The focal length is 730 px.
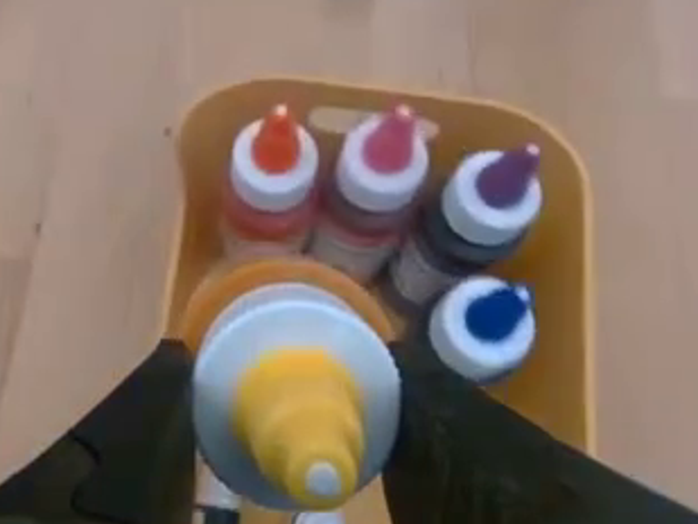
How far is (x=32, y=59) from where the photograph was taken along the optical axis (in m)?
0.343

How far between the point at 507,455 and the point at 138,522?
3.6cm

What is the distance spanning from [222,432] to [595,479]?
0.135ft

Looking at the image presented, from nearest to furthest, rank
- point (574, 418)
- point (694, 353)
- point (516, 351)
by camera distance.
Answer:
point (516, 351) < point (574, 418) < point (694, 353)

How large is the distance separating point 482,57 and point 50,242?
229 mm

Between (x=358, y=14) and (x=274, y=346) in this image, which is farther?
(x=358, y=14)

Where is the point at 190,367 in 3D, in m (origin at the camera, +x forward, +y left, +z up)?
(0.095, 0.021, -0.014)

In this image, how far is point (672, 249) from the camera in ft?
1.180

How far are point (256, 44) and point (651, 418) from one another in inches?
9.67

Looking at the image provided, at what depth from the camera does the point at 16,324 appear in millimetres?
297

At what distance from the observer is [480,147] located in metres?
0.284

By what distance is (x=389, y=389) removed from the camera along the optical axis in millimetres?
93

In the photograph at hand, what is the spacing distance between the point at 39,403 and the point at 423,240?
16.8 cm

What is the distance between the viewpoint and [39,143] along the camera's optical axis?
0.328m

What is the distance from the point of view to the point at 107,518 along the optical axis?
0.058 meters

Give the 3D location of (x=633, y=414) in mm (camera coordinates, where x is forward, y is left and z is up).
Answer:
(329, -115, -63)

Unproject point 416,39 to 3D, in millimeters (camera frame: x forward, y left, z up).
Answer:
(379, -32, 111)

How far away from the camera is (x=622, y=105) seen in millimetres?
383

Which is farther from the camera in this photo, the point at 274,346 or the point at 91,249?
the point at 91,249

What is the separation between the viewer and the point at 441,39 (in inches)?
15.03

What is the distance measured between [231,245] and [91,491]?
219 millimetres

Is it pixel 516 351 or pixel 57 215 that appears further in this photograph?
pixel 57 215

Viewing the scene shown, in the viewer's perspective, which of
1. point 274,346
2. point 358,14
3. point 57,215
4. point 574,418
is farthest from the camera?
point 358,14
